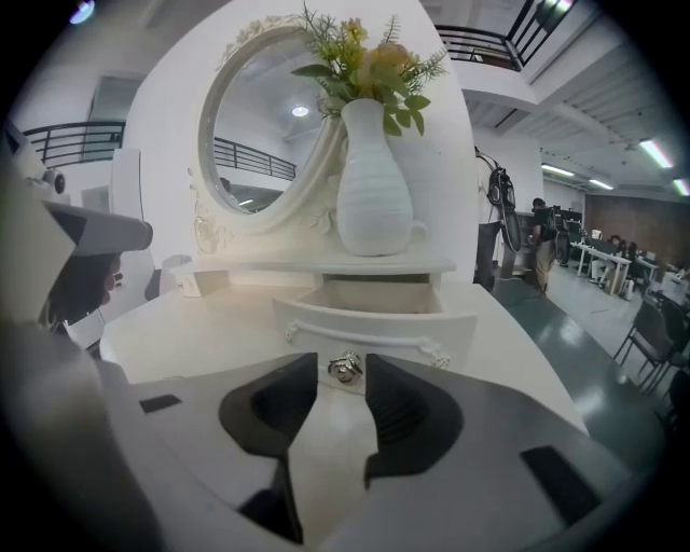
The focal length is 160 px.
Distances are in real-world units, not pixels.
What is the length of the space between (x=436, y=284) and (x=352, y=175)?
0.161 metres

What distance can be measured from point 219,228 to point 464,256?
63.7 cm

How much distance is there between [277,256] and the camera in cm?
28.5

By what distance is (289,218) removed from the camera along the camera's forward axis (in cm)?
32.0

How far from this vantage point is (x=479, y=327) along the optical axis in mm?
173

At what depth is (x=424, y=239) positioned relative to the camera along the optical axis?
0.869ft

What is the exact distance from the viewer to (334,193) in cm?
28.1

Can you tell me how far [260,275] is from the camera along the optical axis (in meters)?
0.410

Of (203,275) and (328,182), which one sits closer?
(328,182)

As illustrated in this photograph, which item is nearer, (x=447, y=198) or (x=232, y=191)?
(x=447, y=198)

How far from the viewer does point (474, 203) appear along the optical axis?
0.249m

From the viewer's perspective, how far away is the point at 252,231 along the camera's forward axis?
0.359m

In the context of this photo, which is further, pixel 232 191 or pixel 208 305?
pixel 232 191

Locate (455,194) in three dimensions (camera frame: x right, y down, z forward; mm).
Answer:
(209, -149, 255)

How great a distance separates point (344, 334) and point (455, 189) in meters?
0.324

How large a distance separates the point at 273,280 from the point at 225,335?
0.203 metres

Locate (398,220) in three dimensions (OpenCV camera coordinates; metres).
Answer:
(0.060, -0.060, 0.173)

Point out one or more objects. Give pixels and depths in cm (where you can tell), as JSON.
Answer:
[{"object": "knob", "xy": [345, 368]}, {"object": "vase", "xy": [374, 183], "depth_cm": 16.3}]
